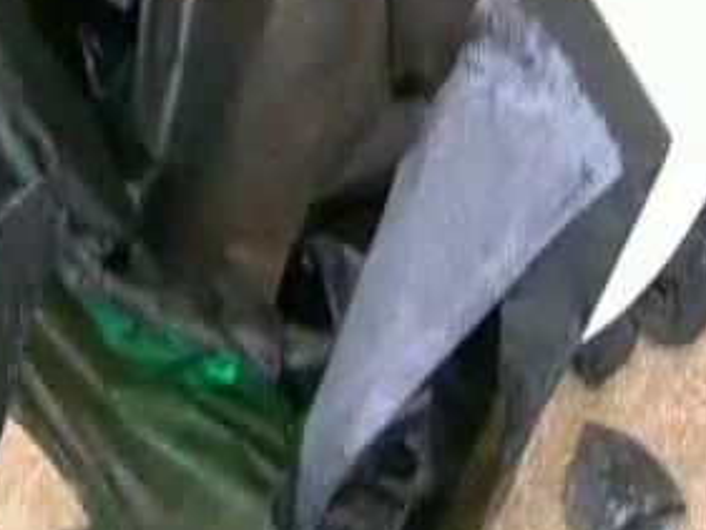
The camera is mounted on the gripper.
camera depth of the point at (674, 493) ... 47 cm.
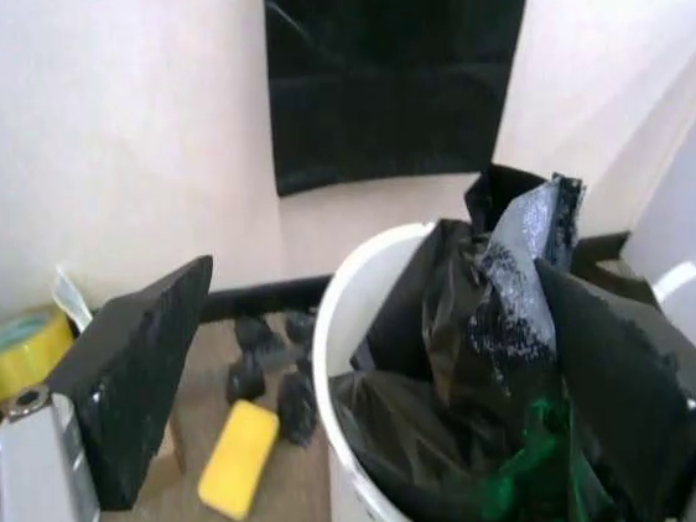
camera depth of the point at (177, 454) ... 50 cm.
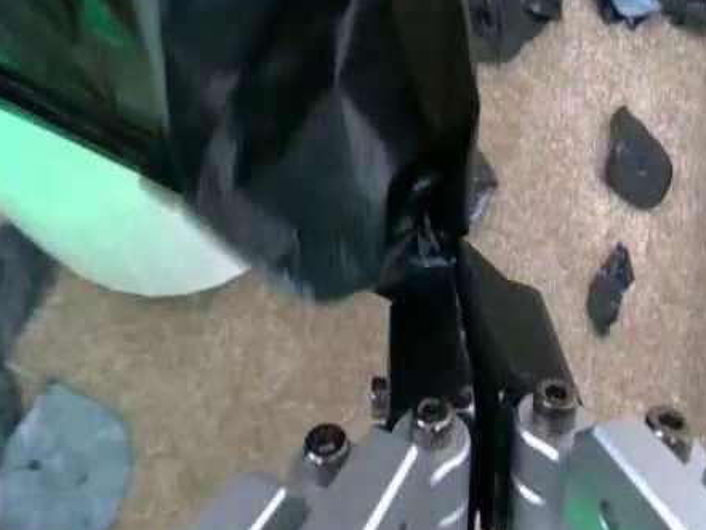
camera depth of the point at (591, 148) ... 38 cm.
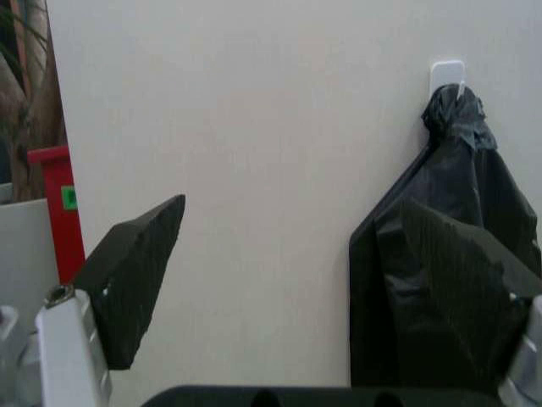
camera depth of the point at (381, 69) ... 42 cm.
